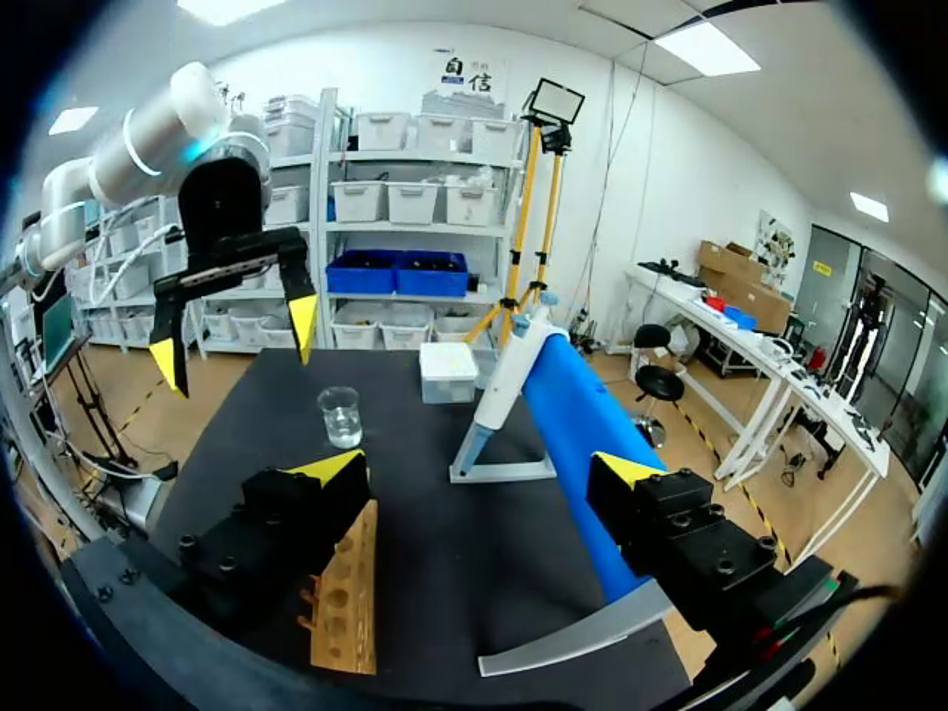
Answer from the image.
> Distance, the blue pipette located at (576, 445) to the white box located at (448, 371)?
Around 15.9 in.
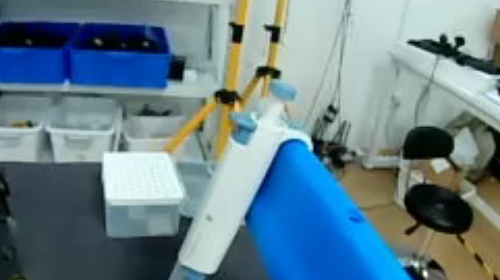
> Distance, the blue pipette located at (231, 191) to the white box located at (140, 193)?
Around 12.2 in.
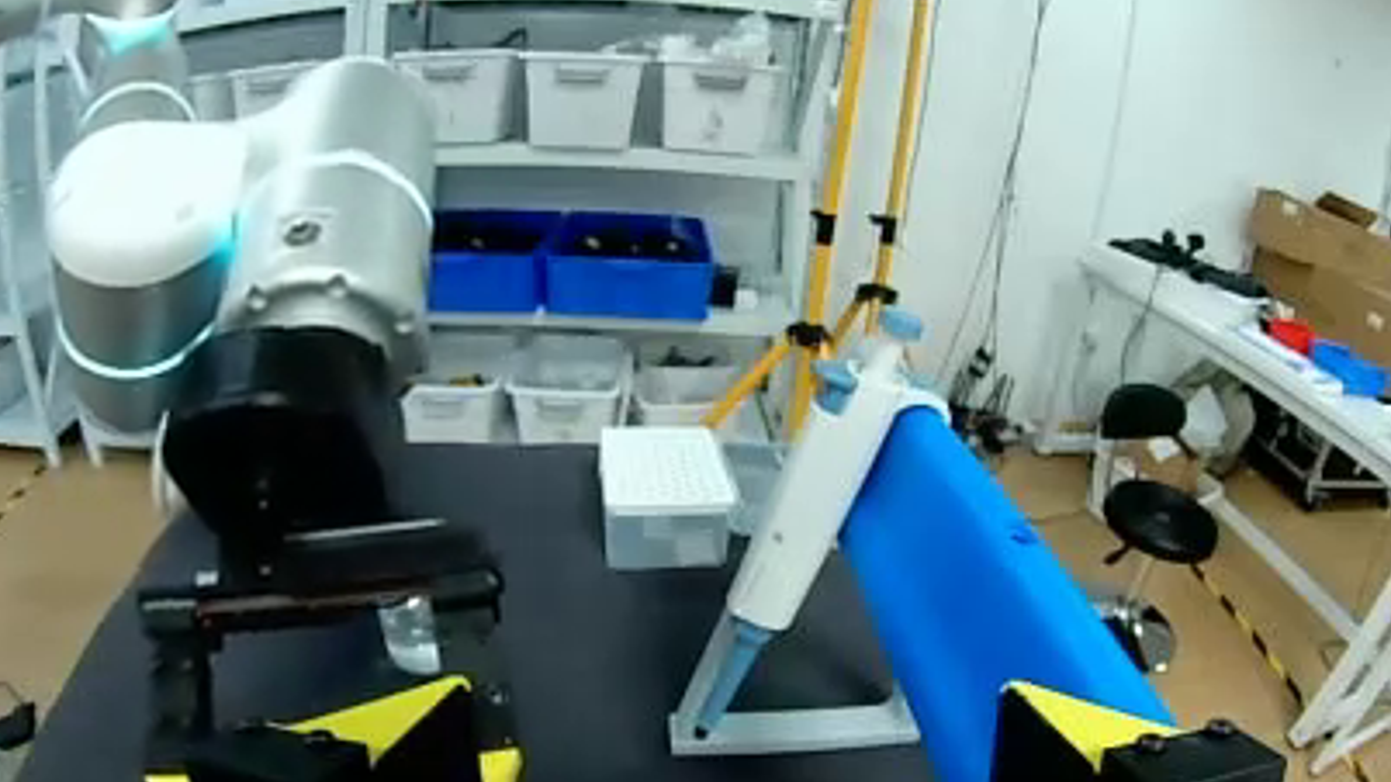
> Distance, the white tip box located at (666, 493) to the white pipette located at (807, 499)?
Around 12.2 in.
